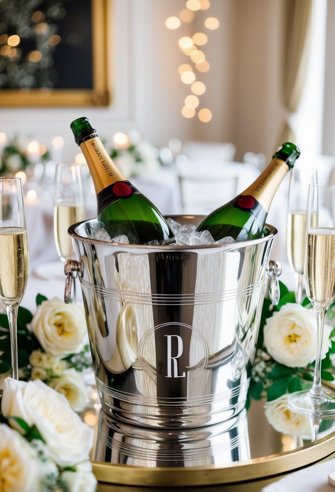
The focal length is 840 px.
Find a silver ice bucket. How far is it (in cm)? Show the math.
Pixel: (171, 325)
Opposite edges: (95, 220), (212, 424)
Size in pixels = √((212 − 95)² + (424 − 220)²) = 235 px
Physical size ≈ 22.8 cm
Distance from the camera = focal length × physical size ÷ size in pixels = 840 × 22.8 ÷ 235 = 81.5 cm
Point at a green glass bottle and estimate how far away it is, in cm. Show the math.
Pixel: (118, 193)
Opposite edges: (72, 122), (148, 241)
Size in pixels = √((148 − 72)² + (241 − 122)²) = 141 px
Physical size ≈ 17.0 cm
Distance from the camera = focal length × physical size ÷ size in pixels = 840 × 17.0 ÷ 141 = 101.3 cm
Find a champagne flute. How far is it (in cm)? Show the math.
Pixel: (298, 223)
Opposite edges: (296, 301), (300, 169)
Size in pixels = √((300 − 296)² + (301 − 169)²) = 132 px
Physical size ≈ 17.0 cm
Distance from the camera = focal length × physical size ÷ size in pixels = 840 × 17.0 ÷ 132 = 108.2 cm
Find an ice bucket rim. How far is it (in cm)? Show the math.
Pixel: (170, 246)
Opposite edges: (68, 234), (273, 237)
Size in pixels = √((273 − 68)² + (237 − 234)²) = 205 px
Physical size ≈ 20.0 cm
Distance from the camera = focal length × physical size ÷ size in pixels = 840 × 20.0 ÷ 205 = 82.0 cm
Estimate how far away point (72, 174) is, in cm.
115.2
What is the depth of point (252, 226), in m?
1.008
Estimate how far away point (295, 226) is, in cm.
108.1
